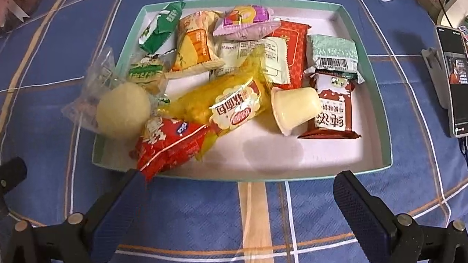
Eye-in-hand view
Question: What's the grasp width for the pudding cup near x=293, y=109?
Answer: 0.043 meters.

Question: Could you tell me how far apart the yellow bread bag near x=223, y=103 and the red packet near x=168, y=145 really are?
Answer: 0.055 meters.

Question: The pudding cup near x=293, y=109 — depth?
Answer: 0.191 meters.

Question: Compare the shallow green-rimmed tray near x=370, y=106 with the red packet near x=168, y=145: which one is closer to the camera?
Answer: The red packet.

